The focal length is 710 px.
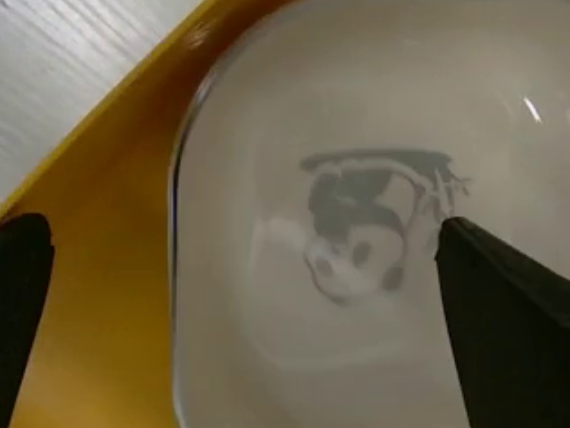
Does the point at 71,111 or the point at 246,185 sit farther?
the point at 71,111

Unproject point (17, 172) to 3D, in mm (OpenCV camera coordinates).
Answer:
(-92, -14, 241)

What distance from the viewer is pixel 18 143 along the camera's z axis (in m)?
0.24

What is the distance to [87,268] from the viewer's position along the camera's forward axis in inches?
9.78

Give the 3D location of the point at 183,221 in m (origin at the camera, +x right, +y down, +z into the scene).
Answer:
(-0.028, 0.002, 0.198)

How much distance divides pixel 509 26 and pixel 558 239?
0.225ft

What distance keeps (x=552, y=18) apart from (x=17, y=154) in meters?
0.18

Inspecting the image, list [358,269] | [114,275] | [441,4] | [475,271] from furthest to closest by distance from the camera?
[114,275] > [358,269] > [441,4] > [475,271]

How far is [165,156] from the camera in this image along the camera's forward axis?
0.792 feet

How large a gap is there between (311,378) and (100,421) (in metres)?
0.09

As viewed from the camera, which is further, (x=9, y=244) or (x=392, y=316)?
(x=392, y=316)

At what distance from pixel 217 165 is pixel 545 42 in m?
0.10

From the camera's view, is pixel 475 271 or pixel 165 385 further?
pixel 165 385

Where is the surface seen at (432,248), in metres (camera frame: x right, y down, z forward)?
(0.046, 0.010, 0.227)

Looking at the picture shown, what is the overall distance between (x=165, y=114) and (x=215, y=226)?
0.05m

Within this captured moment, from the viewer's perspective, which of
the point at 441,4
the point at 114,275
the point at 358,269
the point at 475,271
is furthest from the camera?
the point at 114,275

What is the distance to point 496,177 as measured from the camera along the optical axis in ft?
0.73

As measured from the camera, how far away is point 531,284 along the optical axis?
10.4cm

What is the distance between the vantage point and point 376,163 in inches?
8.49

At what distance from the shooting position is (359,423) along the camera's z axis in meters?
0.22

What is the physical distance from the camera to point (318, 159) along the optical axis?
0.694 ft

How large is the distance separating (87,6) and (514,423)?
19.0 centimetres

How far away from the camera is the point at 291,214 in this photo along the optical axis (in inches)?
8.43
